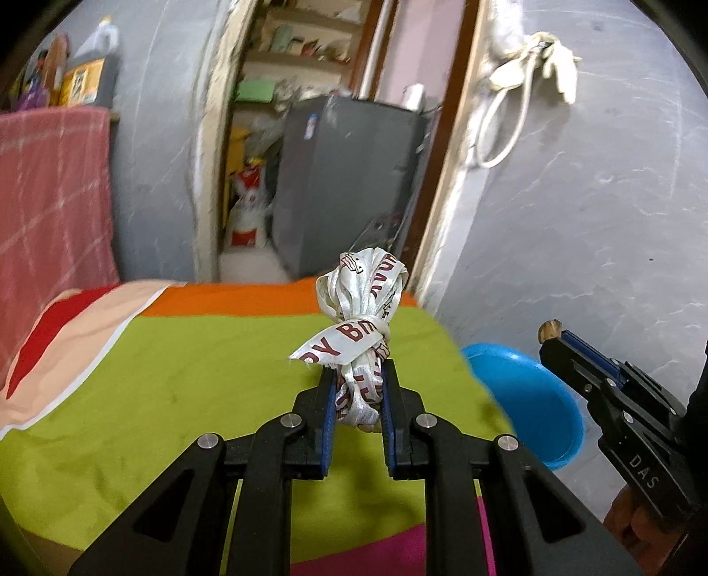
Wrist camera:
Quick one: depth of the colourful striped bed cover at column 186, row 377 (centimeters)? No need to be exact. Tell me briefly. Estimated at 18 centimeters.
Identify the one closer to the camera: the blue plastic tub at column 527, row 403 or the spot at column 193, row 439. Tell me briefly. Looks like the spot at column 193, row 439.
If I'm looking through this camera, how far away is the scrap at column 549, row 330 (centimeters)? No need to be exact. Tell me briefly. It's about 13 centimeters away.
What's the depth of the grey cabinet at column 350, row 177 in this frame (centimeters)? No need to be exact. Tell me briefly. The grey cabinet at column 350, row 177 sits about 102 centimeters away.
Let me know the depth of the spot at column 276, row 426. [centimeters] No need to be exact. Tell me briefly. The camera is 7 centimeters from the spot at column 276, row 426.
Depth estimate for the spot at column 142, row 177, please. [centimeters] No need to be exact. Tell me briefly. Looks like 42 centimeters.
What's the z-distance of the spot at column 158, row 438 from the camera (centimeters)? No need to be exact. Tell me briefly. 13 centimeters or so.
